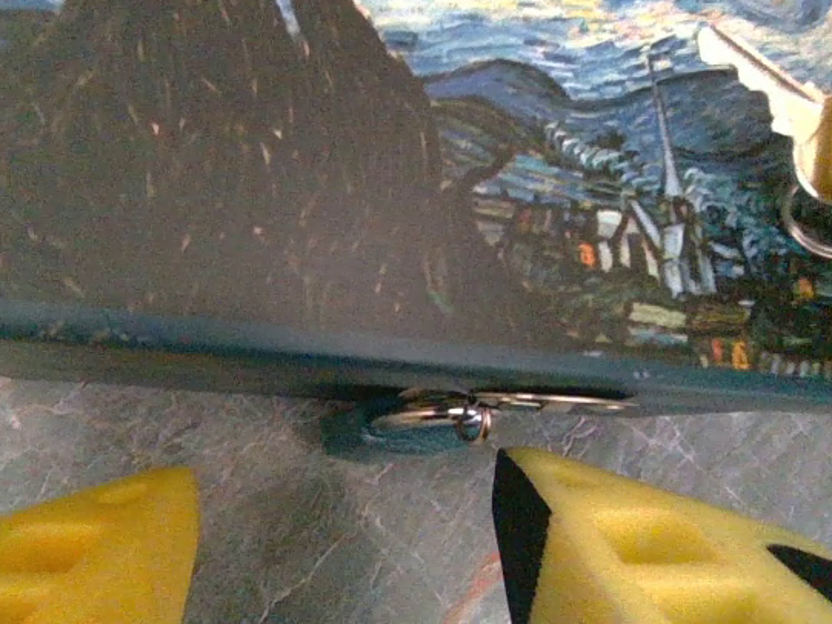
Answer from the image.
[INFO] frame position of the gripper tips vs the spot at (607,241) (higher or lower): Lower
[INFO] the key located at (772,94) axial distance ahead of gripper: 1.8 centimetres
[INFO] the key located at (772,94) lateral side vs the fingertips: Right
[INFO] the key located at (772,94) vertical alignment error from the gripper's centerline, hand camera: 5.6 centimetres up
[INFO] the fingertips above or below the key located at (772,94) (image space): Below
